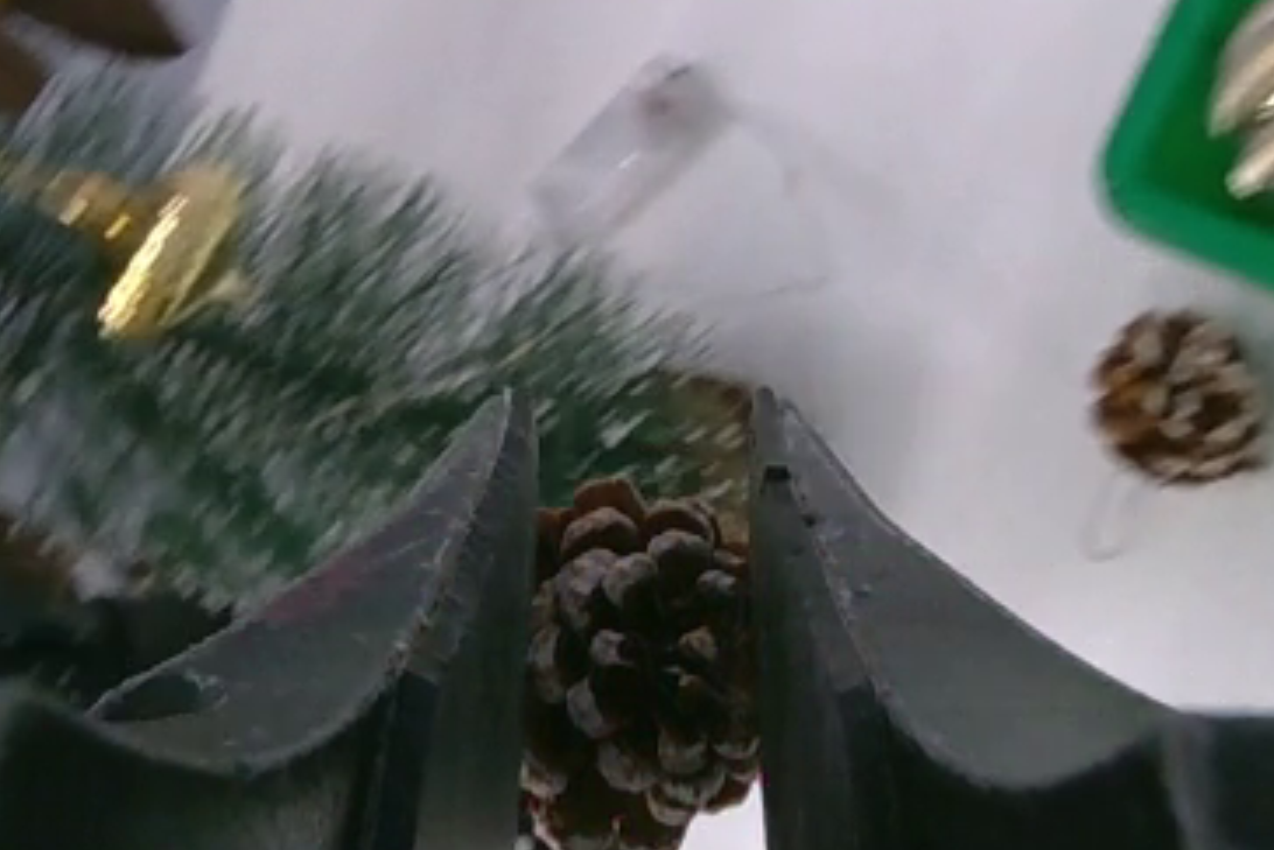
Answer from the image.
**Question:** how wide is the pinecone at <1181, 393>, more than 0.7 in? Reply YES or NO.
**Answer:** YES

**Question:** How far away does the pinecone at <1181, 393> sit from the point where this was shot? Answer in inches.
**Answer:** 13.3

